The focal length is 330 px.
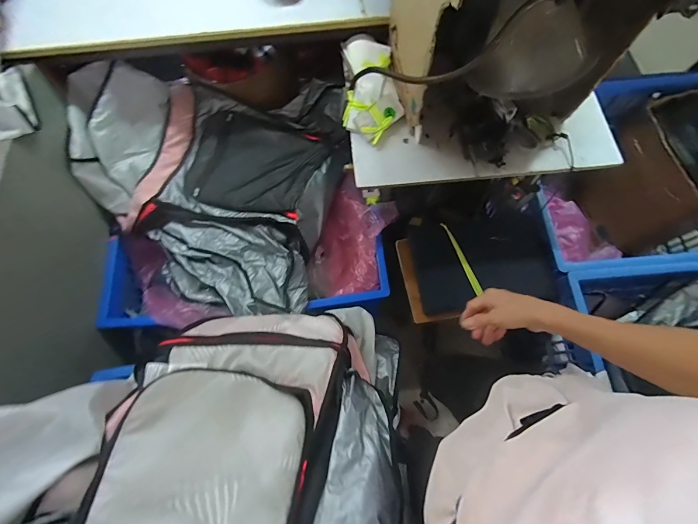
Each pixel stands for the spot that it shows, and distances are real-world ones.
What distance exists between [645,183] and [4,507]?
1.789m

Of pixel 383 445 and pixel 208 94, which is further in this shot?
pixel 208 94

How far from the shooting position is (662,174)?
1058 millimetres

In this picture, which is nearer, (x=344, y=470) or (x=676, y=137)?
(x=344, y=470)

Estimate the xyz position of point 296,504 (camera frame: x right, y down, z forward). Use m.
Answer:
(-0.078, 0.357, 0.485)

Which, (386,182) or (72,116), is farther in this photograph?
(72,116)

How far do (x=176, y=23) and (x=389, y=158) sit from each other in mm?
814

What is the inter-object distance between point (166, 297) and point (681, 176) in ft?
5.245

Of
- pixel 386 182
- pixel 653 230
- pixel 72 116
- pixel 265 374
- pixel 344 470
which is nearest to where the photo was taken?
pixel 344 470

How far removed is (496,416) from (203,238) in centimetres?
85.7

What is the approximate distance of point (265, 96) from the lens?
42.74 inches

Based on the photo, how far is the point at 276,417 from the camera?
0.574 m

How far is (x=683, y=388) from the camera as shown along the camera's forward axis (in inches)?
13.21

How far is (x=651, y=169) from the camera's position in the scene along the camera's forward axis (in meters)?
1.072

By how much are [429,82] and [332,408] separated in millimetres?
602

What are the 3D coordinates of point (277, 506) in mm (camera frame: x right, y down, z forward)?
(-105, 363, 488)

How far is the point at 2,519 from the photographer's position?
474 mm

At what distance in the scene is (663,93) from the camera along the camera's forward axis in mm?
1117

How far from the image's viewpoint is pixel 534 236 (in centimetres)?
94.8

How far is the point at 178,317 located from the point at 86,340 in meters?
0.223

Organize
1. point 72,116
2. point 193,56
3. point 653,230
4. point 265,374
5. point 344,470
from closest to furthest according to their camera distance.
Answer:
point 344,470 → point 265,374 → point 72,116 → point 193,56 → point 653,230

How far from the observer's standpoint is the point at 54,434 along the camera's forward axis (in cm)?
52.2

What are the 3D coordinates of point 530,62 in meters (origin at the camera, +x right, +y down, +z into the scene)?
(0.298, -0.327, 0.541)
